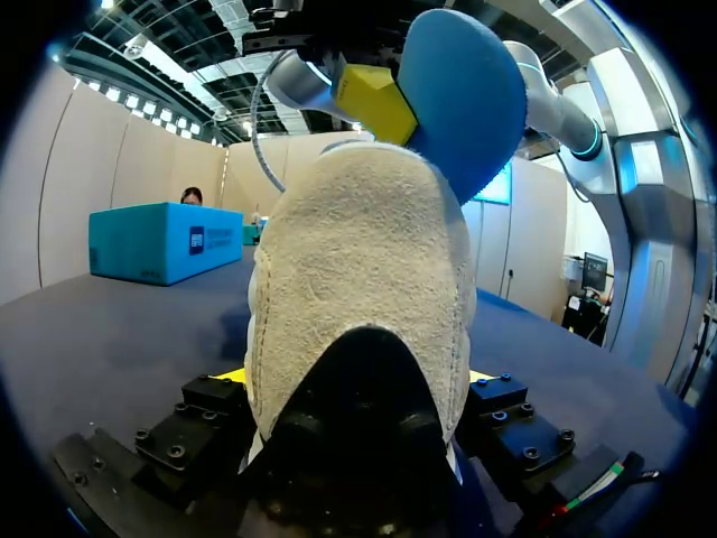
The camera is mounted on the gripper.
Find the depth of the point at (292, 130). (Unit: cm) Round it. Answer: 461
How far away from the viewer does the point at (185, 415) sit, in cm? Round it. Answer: 5
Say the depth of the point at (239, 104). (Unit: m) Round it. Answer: 3.84
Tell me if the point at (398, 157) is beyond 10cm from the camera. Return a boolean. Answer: false
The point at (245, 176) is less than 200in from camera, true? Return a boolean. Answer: true
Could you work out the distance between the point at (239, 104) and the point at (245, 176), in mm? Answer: 3427
